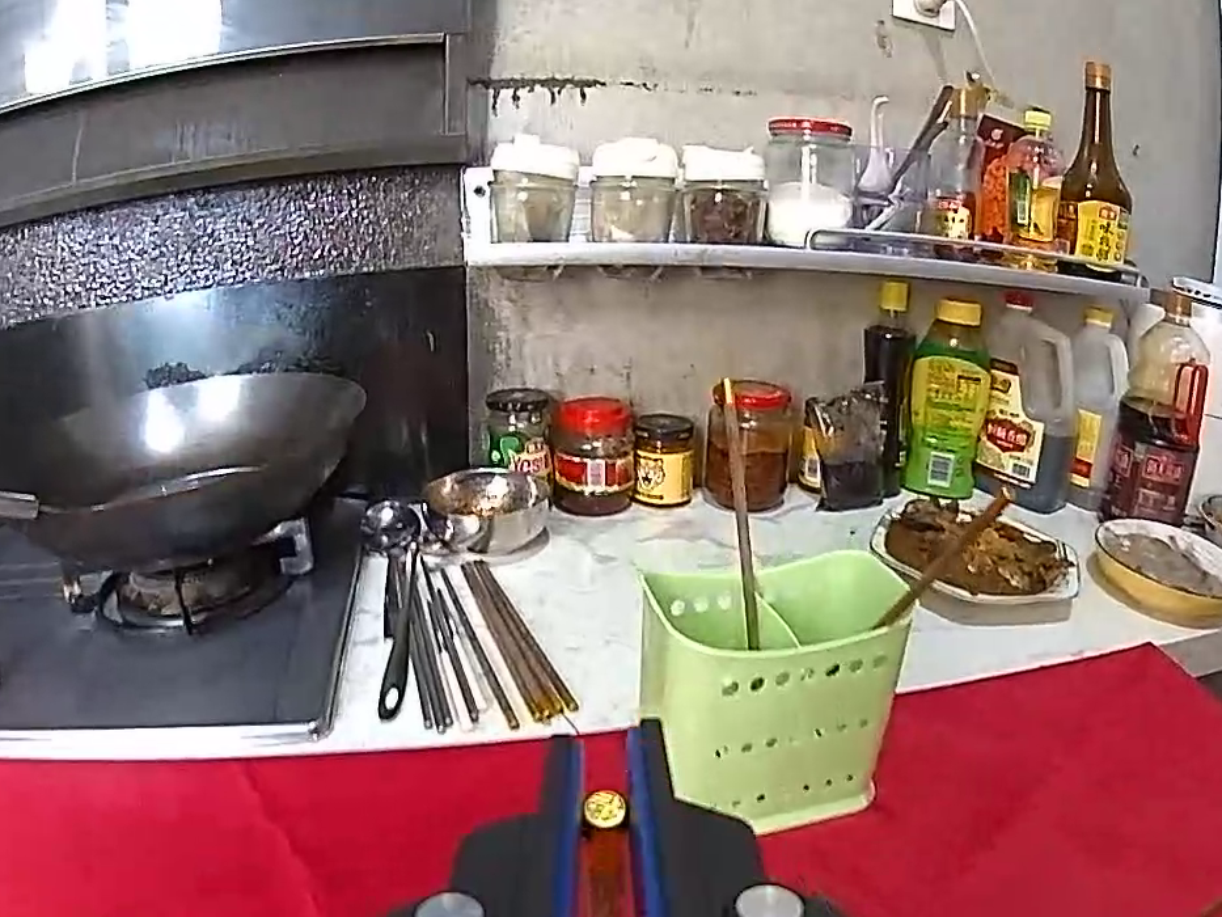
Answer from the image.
After turning this image 90 degrees to the right, is the wok in the top or bottom half? -> Top
If the robot turned its wrist camera as little as possible so that the wok just slipped out of view, would it turn left or right? -> Right
